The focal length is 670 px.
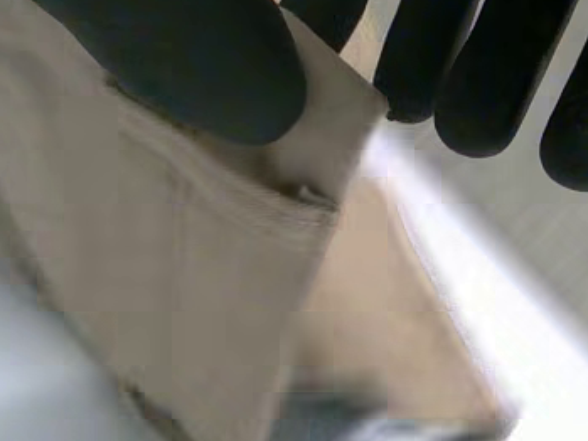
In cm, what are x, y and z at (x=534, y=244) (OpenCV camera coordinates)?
(23.1, 2.4, 61.6)

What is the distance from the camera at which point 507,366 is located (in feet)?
1.533

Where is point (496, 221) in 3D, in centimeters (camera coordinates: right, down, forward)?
(19.8, 0.1, 63.5)

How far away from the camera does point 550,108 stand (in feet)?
1.953

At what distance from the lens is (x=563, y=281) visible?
0.604 metres

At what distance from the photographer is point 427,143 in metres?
0.668

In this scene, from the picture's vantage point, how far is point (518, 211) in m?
0.622

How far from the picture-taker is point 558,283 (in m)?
0.606

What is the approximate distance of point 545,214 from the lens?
1.992ft

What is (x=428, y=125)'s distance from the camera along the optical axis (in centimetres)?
66.6

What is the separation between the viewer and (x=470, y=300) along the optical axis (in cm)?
51.7

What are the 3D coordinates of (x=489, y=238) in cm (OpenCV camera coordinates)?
(19.3, 1.8, 63.9)
